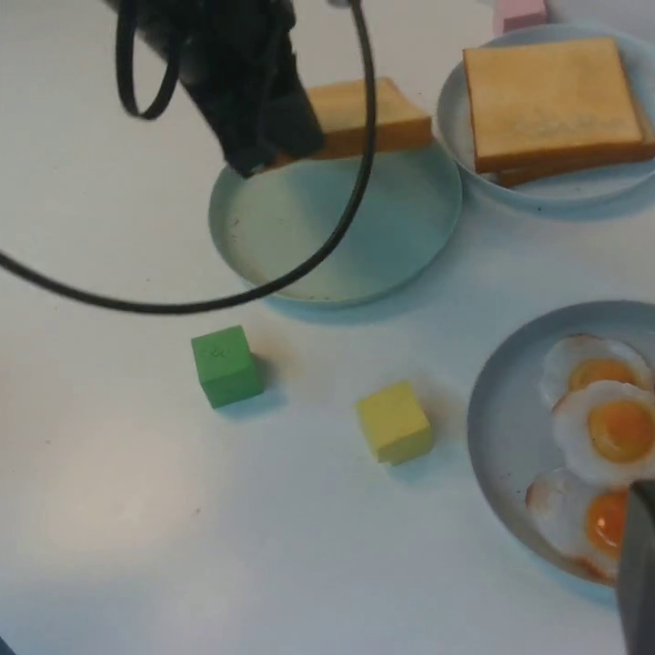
the mint-green plate at (277, 210) observed depth - 62.1 centimetres
estimated width of the top slice at (551, 107) - 11.4 centimetres
distance between the top slice at (551, 107) and the mint-green plate at (277, 210) - 21.4 centimetres
